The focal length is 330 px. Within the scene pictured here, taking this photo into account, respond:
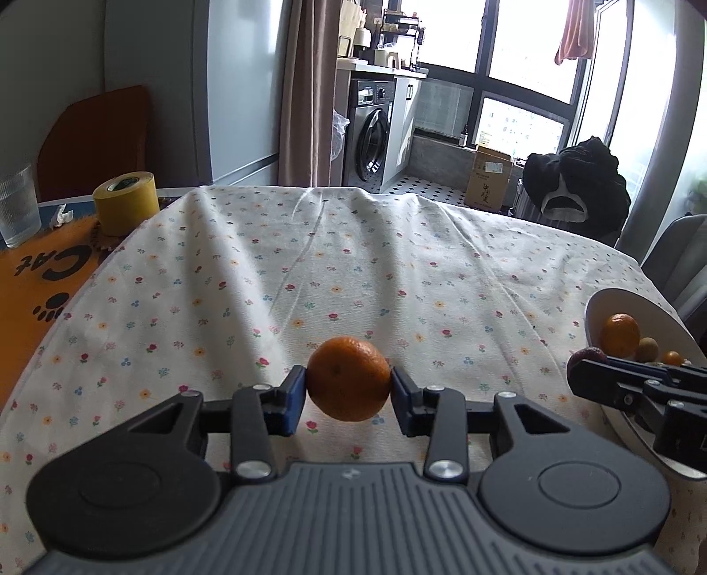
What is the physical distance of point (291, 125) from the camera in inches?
38.88

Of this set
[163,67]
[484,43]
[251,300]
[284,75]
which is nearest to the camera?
[251,300]

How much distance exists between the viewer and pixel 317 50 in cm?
86.2

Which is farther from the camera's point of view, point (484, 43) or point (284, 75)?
point (484, 43)

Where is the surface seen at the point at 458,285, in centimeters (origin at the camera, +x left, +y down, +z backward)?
(-9.6, -0.8, -28.1)

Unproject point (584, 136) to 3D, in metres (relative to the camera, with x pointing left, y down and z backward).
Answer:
(-1.670, -1.133, -1.691)

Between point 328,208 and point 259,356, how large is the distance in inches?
9.34

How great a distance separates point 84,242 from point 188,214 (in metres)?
0.14

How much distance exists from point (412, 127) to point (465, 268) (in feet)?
8.04

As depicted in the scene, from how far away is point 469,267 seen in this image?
30.4 centimetres

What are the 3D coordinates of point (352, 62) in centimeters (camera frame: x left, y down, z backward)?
(-1.1, -102.9, -118.9)

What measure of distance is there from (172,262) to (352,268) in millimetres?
162

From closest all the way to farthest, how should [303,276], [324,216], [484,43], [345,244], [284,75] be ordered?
[303,276], [345,244], [324,216], [284,75], [484,43]

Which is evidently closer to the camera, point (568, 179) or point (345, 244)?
point (345, 244)

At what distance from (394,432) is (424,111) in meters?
2.82

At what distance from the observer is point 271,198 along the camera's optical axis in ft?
1.25

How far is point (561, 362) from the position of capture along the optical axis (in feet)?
0.72

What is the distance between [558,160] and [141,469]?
133.4cm

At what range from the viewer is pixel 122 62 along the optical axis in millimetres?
631

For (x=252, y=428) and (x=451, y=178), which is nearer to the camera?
(x=252, y=428)

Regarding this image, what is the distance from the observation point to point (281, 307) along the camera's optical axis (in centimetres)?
23.9

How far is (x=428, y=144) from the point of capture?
7.999 feet

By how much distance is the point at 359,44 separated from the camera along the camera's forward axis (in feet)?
5.13
